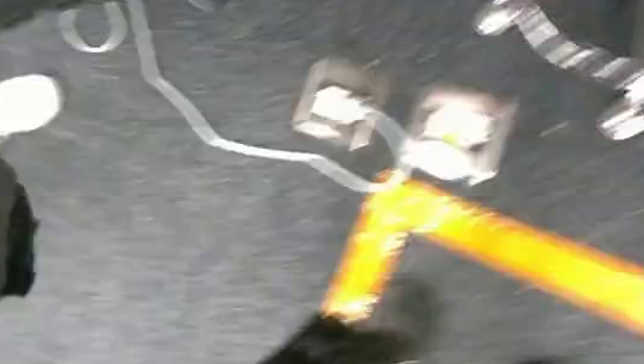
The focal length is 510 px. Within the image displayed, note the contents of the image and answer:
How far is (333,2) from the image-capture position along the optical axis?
2.304 feet

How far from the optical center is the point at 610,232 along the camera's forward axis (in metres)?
0.53

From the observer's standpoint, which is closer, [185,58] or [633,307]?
[633,307]

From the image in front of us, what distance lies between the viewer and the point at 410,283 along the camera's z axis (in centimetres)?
61.7

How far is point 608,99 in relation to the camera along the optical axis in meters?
0.55

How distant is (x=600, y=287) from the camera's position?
52.7 centimetres

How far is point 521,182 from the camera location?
57.7 cm

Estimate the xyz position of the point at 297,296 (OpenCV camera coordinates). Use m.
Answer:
(-0.033, 0.150, 0.675)

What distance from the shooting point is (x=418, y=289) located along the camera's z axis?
2.005 ft

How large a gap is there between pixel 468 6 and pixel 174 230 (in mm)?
522

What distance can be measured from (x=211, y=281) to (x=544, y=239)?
17.46 inches

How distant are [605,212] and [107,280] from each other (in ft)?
2.29

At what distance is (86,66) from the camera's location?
89.2cm

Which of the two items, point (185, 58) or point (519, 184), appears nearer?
point (519, 184)

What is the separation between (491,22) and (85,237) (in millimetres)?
697

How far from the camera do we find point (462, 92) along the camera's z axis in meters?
0.62

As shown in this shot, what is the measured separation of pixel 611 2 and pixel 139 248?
2.339ft

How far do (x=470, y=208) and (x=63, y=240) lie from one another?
662 millimetres

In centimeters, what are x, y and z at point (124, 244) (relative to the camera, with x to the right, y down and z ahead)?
(-31.3, 9.9, 80.2)

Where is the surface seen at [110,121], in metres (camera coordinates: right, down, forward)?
(-0.355, -0.101, 0.839)
